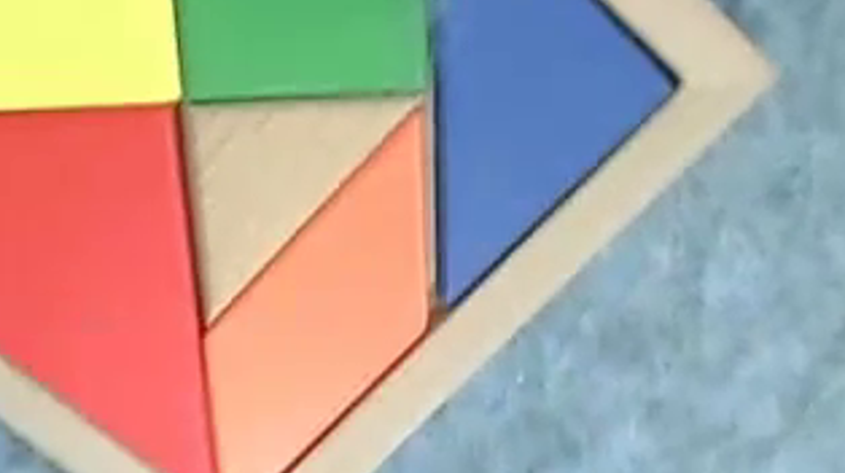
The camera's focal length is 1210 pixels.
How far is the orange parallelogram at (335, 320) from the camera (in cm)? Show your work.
Physical span ≈ 2.5 cm
Opposite edges: (273, 262), (387, 369)
Span in pixels = √((387 − 273)² + (369 − 262)²) = 156 px
Depth = focal length × physical span / span in pixels = 1210 × 2.5 / 156 = 19.4 cm
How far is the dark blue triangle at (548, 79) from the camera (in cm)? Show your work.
Physical span ≈ 3.4 cm
Opposite edges: (437, 79), (674, 79)
Span in pixels = 674 − 437 = 237 px
Depth = focal length × physical span / span in pixels = 1210 × 3.4 / 237 = 17.4 cm
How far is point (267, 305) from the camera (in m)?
0.187
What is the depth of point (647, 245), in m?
0.193
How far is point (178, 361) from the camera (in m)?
0.190
